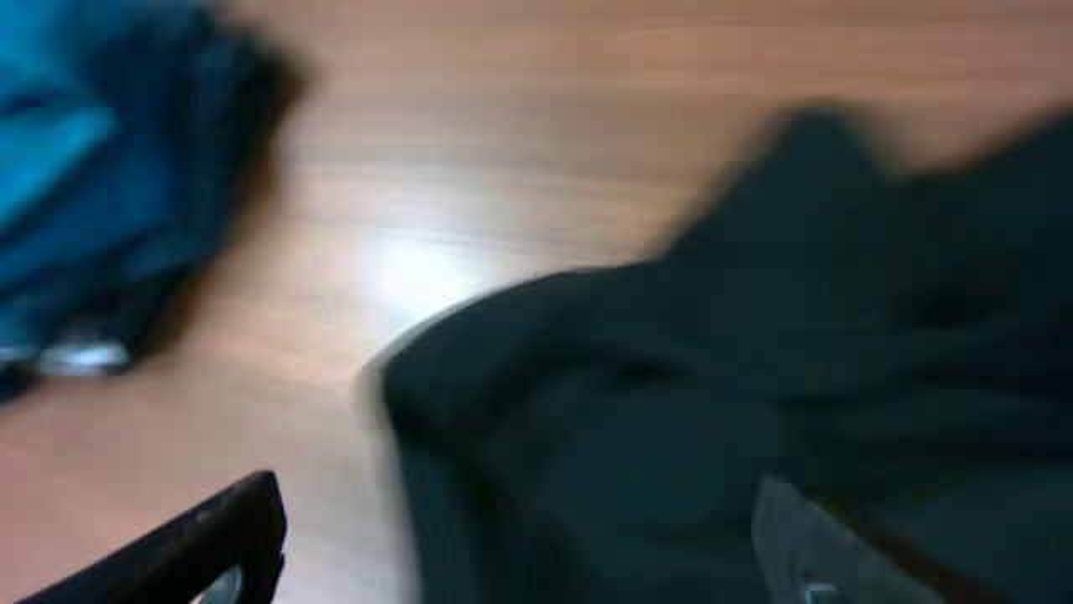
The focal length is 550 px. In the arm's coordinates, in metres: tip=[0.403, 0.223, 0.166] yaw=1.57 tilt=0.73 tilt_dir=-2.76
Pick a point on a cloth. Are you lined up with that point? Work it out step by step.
Cloth: at (139, 89)
Going straight down, the gripper lands at: (647, 459)
Gap right in the picture ~ -0.277 m
Gap up in the picture ~ 0.205 m
Picture right, in the arm's axes = (cos(yaw), sin(yaw)) = (cos(1.57), sin(1.57)) = (0.001, 1.000)
Picture up, in the arm's axes = (-sin(yaw), cos(yaw)) = (-1.000, 0.001)
Move = gap right * picture right + gap up * picture up = -0.277 * (0.001, 1.000) + 0.205 * (-1.000, 0.001) = (-0.205, -0.277) m
New position = tip + move = (0.403, 0.223) + (-0.205, -0.277) = (0.198, -0.054) m
Length of the move = sqrt((-0.205)**2 + (-0.277)**2) = 0.345 m
Lined up (within 0.02 m)? 0.345 >= 0.02, so no
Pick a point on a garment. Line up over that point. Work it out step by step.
Garment: at (829, 351)
Going straight down, the gripper lands at: (647, 459)
Gap right in the picture ~ 0.082 m
Gap up in the picture ~ 0.048 m
Picture right, in the arm's axes = (cos(yaw), sin(yaw)) = (cos(1.57), sin(1.57)) = (0.001, 1.000)
Picture up, in the arm's axes = (-sin(yaw), cos(yaw)) = (-1.000, 0.001)
Move = gap right * picture right + gap up * picture up = 0.082 * (0.001, 1.000) + 0.048 * (-1.000, 0.001) = (-0.048, 0.082) m
New position = tip + move = (0.403, 0.223) + (-0.048, 0.082) = (0.355, 0.305) m
Length of the move = sqrt((-0.048)**2 + 0.082**2) = 0.095 m
Lined up already (within 0.02 m)? 0.095 >= 0.02, so no
